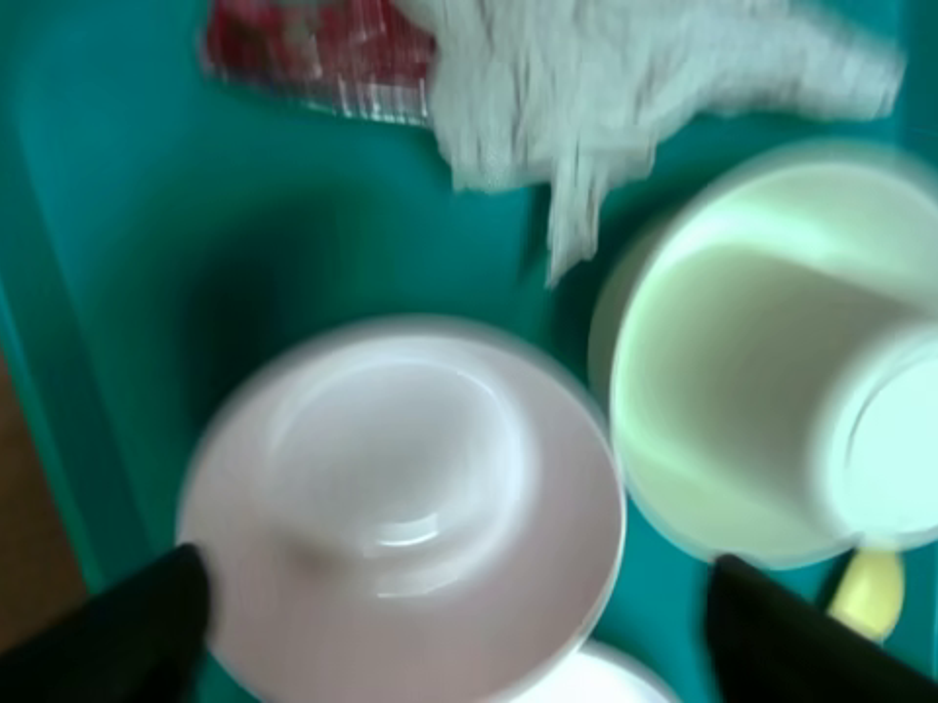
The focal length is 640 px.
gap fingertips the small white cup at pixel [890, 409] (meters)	0.104
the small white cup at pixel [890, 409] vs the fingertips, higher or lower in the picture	higher
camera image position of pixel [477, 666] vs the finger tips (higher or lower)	lower
